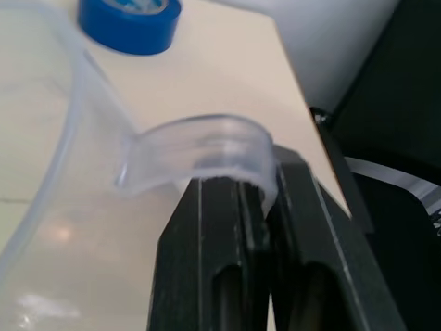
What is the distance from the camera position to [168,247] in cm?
6.2

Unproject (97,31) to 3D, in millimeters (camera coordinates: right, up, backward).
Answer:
(-119, 130, -351)

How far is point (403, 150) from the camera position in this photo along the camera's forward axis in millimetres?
843

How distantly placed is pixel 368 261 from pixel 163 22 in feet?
1.178

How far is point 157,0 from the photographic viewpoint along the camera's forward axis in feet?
1.294

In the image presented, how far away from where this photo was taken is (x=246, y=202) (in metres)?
0.066

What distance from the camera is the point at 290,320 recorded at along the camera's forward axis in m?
0.067

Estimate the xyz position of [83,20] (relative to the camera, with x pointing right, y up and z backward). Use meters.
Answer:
(-0.133, 0.141, -0.351)

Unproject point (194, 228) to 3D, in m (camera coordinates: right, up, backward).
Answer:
(-0.004, -0.011, -0.063)

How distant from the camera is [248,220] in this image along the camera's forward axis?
0.211ft

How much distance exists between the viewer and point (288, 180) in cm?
6.9

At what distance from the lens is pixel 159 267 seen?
0.200 feet

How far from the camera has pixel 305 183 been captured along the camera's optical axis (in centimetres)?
6.9
